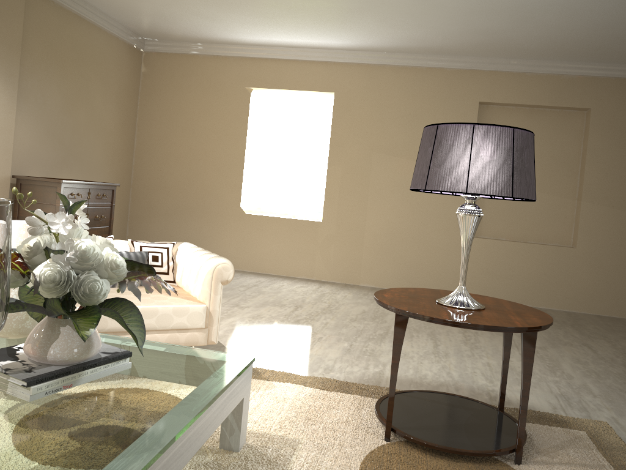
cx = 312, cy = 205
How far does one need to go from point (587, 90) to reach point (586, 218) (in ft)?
3.97

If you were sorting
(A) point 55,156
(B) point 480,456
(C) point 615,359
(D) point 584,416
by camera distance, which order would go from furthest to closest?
(A) point 55,156 → (C) point 615,359 → (D) point 584,416 → (B) point 480,456

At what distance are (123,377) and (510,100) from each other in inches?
222

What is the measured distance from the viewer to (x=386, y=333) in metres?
3.63

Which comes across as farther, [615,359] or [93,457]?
[93,457]

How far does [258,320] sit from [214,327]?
1.21 metres

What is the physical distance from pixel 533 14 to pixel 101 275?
375 cm

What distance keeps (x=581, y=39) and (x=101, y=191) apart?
13.9 ft

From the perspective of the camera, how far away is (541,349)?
3612mm

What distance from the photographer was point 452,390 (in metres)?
2.63

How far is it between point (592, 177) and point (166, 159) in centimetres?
433

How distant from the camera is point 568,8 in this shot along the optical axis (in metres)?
3.85

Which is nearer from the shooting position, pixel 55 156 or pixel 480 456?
pixel 480 456

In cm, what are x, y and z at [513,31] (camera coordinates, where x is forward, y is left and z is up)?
(445, -164, 143)

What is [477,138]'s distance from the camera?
1.91 metres

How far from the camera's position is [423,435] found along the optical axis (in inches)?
76.8

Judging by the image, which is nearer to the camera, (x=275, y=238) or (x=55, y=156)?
(x=55, y=156)

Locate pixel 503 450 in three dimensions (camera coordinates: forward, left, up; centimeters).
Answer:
(189, -66, -85)

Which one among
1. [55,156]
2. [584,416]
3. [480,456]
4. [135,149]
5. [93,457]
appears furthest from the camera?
[93,457]

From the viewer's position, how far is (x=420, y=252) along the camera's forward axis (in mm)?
5430

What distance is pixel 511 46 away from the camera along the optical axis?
4.86 metres

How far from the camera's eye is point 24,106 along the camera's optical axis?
425cm

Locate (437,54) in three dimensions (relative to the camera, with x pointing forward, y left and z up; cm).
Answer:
(535, -123, 149)
